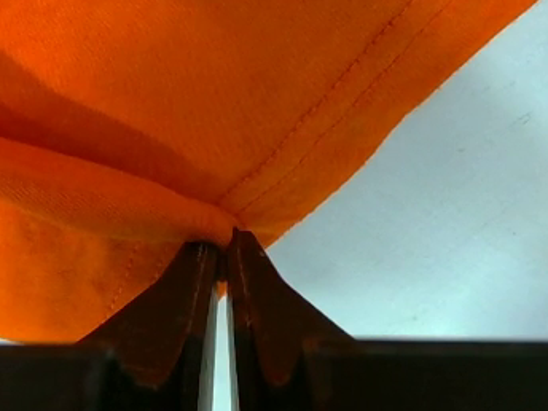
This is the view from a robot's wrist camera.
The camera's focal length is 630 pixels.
- What's the distance from my viewpoint to the spot at pixel [207, 169]? Roughly is fine.
- 13 cm
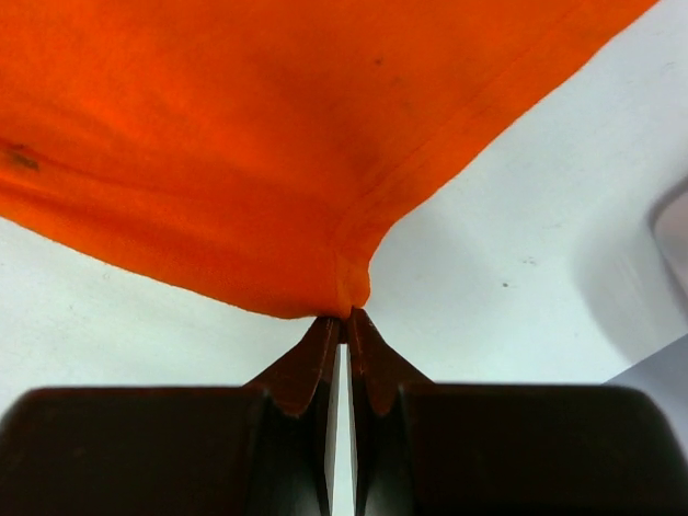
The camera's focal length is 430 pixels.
- What's the distance from my viewpoint to the spot at pixel [119, 218]? Roughly is fine.
- 15 cm
